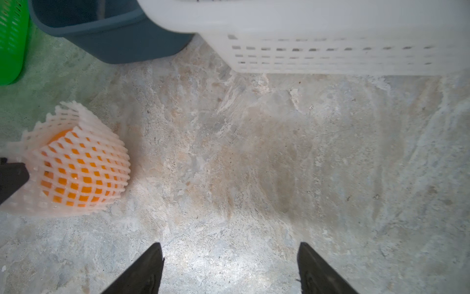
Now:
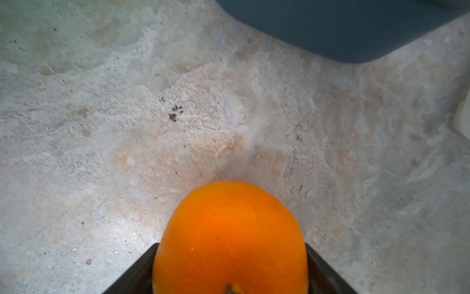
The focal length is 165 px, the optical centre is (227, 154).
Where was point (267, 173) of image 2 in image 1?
[135, 137]
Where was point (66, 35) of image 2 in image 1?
[43, 107]
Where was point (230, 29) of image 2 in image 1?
[106, 71]
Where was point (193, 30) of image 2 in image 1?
[91, 80]
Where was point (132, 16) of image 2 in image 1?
[66, 86]
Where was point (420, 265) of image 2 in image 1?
[242, 164]
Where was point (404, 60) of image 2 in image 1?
[197, 45]
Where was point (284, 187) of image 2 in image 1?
[145, 142]
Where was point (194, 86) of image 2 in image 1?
[94, 106]
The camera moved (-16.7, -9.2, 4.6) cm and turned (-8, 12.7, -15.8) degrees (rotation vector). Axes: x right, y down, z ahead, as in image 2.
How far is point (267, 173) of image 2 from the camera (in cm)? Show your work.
Same point in image 1: (135, 137)
Lens distortion: small
With the camera's turn undone = (135, 137) rotated by (8, -12.7, 15.8) degrees = (89, 73)
Parallax in x = 89 - 267 = -178 px
Pixels from centre = 89 - 227 = -138 px
Depth = (focal length · move right - pixels from centre · move ahead) / parallax = (165 · (-16.7) - (-138) · 4.6) / (-178) = (-2755.5 - (-634.8)) / (-178) = -2120.7 / (-178) = 11.9 cm
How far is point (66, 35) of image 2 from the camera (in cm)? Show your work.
Same point in image 1: (43, 107)
Lens distortion: small, but non-square pixels can throw off triangulation
Estimated depth ≈ 11.4 cm
